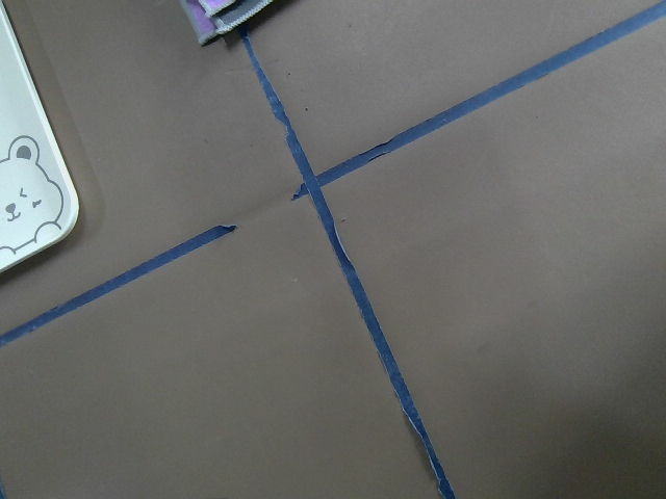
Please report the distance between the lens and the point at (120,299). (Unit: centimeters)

42.6 cm

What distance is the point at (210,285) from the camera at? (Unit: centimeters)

40.8 cm

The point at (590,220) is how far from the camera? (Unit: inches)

13.7 in

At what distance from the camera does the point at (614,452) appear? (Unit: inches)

13.5 in

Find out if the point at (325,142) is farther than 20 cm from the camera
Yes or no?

yes

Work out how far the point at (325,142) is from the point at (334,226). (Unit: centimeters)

6.8 cm

